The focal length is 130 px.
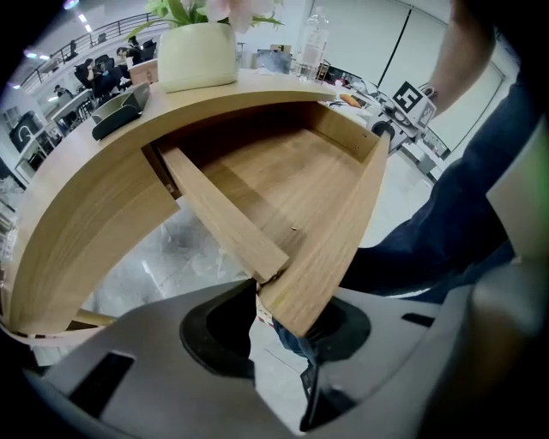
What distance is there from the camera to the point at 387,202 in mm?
775

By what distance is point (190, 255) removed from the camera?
0.505 metres

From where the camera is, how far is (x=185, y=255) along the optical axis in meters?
0.501

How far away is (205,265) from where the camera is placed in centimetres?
48.9

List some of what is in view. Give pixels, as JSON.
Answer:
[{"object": "cream pot", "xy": [196, 53]}]
